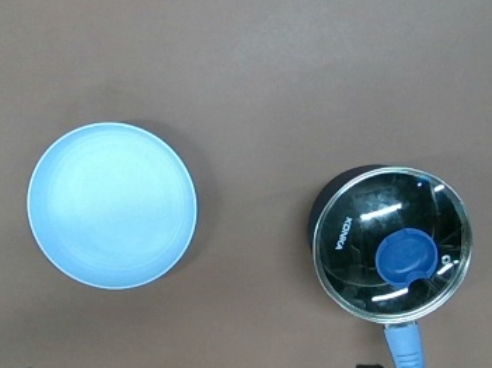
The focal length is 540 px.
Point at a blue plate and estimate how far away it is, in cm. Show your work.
Location: (111, 202)
Endpoints: (28, 206), (195, 206)
Apparent size = 195 - 28 = 167 px
Actual size ≈ 19.6 cm
Depth = focal length * actual size / apparent size = 540 * 19.6 / 167 = 63.4 cm
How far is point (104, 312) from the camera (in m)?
0.68
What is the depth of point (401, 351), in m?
0.60
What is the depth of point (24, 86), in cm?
63.9
